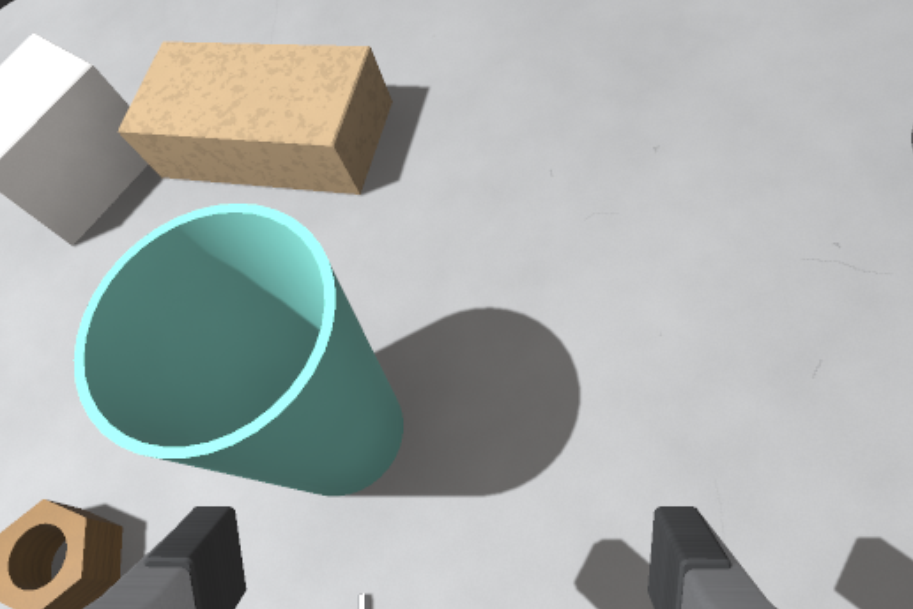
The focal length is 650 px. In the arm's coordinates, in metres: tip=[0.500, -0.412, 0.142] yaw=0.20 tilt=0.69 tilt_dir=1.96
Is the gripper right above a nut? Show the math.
Nut: at (36, 556)
Spot straight below the gripper: (518, 592)
Offset right in the picture ≈ -0.190 m
Offset up in the picture ≈ 0.015 m
Picture right, in the arm's axes = (cos(yaw), sin(yaw)) = (cos(0.20), sin(0.20)) = (0.980, 0.199)
Picture up, in the arm's axes = (-sin(yaw), cos(yaw)) = (-0.199, 0.980)
Move = offset right × picture right + offset up × picture up = -0.190 × (0.980, 0.199) + 0.015 × (-0.199, 0.980) = (-0.189, -0.023) m
New position = tip + move = (0.500, -0.412) + (-0.189, -0.023) = (0.311, -0.435) m
Distance to move = √((-0.189)² + (-0.023)²) = 0.190 m
Lined up (within 0.02 m)? 0.190 ≥ 0.02, so no
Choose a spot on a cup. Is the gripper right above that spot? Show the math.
Cup: at (232, 353)
Spot straight below the gripper: (518, 592)
Offset right in the picture ≈ -0.093 m
Offset up in the picture ≈ 0.079 m
Picture right, in the arm's axes = (cos(yaw), sin(yaw)) = (cos(0.20), sin(0.20)) = (0.980, 0.199)
Picture up, in the arm's axes = (-sin(yaw), cos(yaw)) = (-0.199, 0.980)
Move = offset right × picture right + offset up × picture up = -0.093 × (0.980, 0.199) + 0.079 × (-0.199, 0.980) = (-0.107, 0.059) m
New position = tip + move = (0.500, -0.412) + (-0.107, 0.059) = (0.393, -0.353) m
Distance to move = √((-0.107)² + 0.059²) = 0.122 m
Lined up (within 0.02 m)? 0.122 ≥ 0.02, so no
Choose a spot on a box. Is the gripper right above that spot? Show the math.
Box: at (260, 114)
Spot straight below the gripper: (518, 592)
Offset right in the picture ≈ -0.105 m
Offset up in the picture ≈ 0.200 m
Picture right, in the arm's axes = (cos(yaw), sin(yaw)) = (cos(0.20), sin(0.20)) = (0.980, 0.199)
Picture up, in the arm's axes = (-sin(yaw), cos(yaw)) = (-0.199, 0.980)
Move = offset right × picture right + offset up × picture up = -0.105 × (0.980, 0.199) + 0.200 × (-0.199, 0.980) = (-0.143, 0.175) m
New position = tip + move = (0.500, -0.412) + (-0.143, 0.175) = (0.357, -0.237) m
Distance to move = √((-0.143)² + 0.175²) = 0.226 m
Lined up (within 0.02 m)? 0.226 ≥ 0.02, so no
